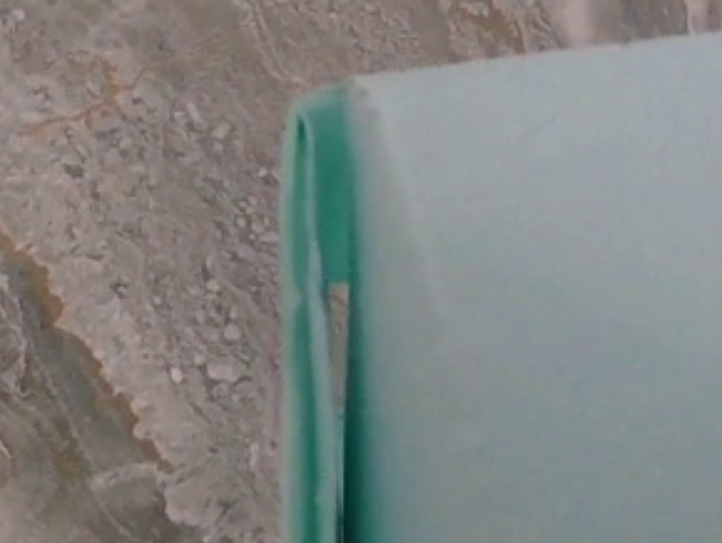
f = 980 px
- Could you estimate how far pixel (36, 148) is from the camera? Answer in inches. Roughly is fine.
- around 7 in
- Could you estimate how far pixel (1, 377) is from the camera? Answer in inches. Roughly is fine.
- around 7 in
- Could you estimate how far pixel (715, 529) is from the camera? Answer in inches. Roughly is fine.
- around 3 in
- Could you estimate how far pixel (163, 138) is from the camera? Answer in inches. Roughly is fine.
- around 7 in
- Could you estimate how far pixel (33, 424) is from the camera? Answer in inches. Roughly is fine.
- around 7 in
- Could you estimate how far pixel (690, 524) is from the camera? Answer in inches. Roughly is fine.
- around 3 in
